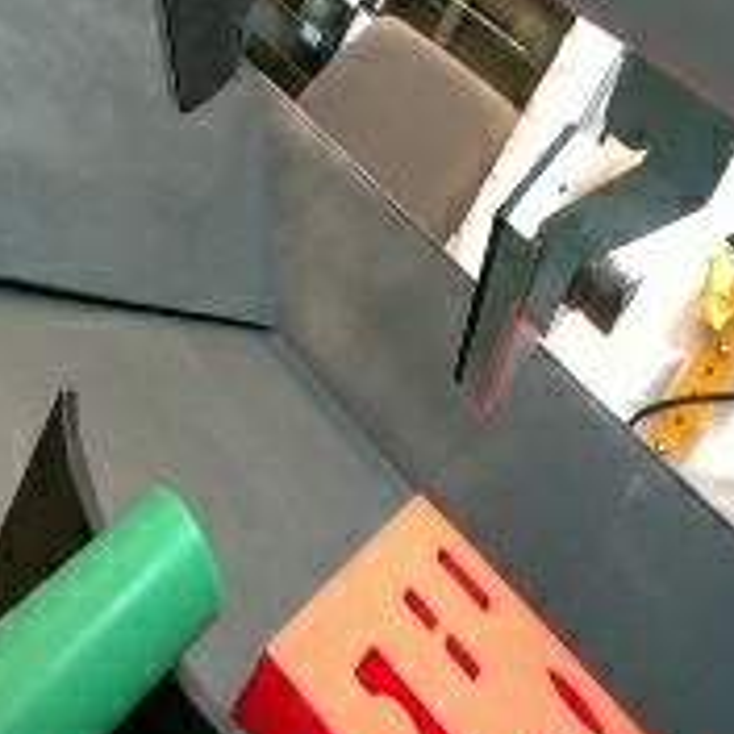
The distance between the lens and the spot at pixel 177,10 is fourteen centimetres.
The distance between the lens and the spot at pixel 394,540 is thirty-six centimetres.
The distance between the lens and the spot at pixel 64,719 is fourteen centimetres.
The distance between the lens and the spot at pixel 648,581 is fifty-three centimetres.
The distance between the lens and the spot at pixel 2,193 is thirty-six centimetres.
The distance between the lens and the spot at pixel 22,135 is thirty-eight centimetres.
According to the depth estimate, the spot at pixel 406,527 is thirty-eight centimetres from the camera.
